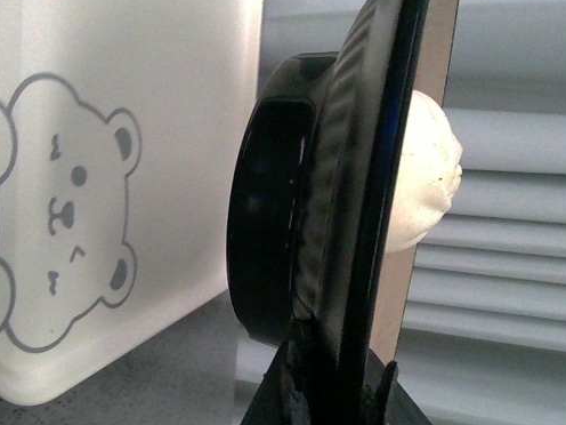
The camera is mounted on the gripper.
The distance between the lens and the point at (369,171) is 69mm.
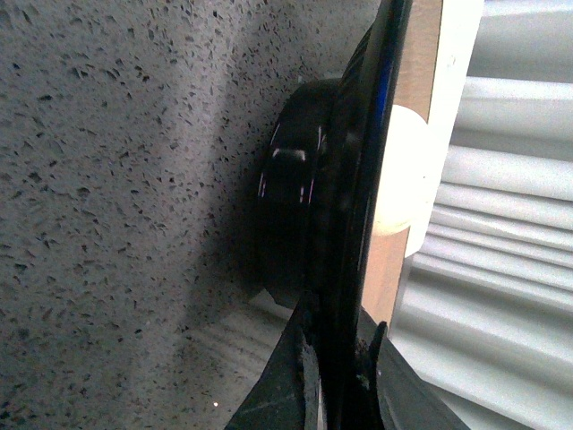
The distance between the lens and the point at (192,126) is 120mm.
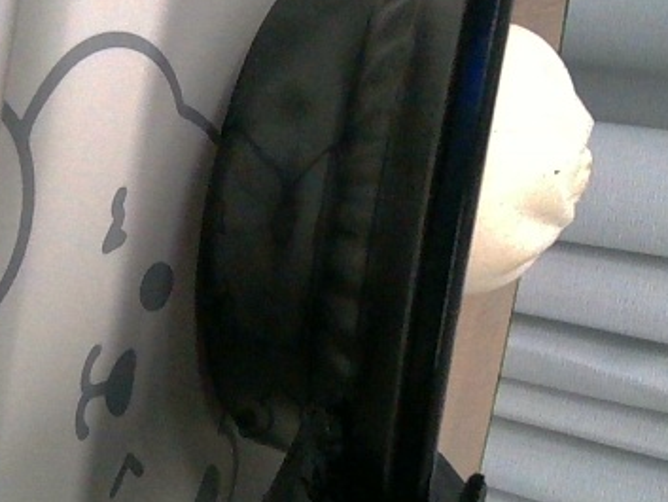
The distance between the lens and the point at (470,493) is 78mm.
